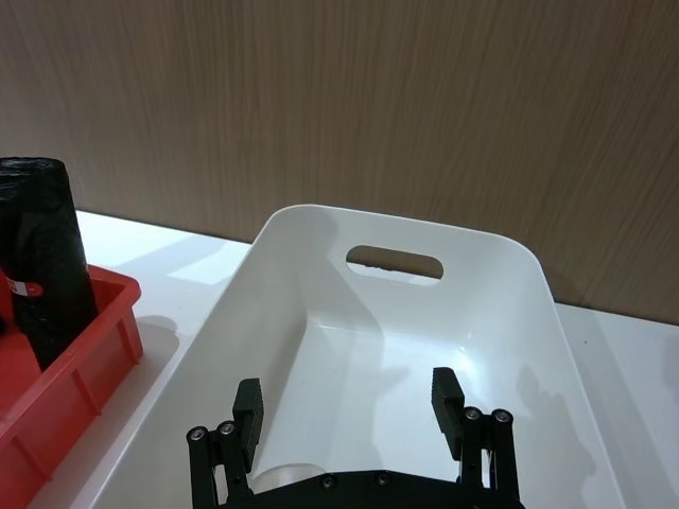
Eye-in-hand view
Q: Would you say the surface at <603, 202> lies more than 0.1 m from where the camera is?
A) Yes
B) No
A: A) Yes
Q: How much distance separates the camera from the surface at <398, 235>?
A) 0.309 m
B) 0.739 m
C) 0.478 m
A: A) 0.309 m
Q: What's the z-distance of the surface at <404, 202> from the camera?
A) 0.838 m
B) 0.394 m
C) 0.087 m
D) 0.185 m
A: B) 0.394 m
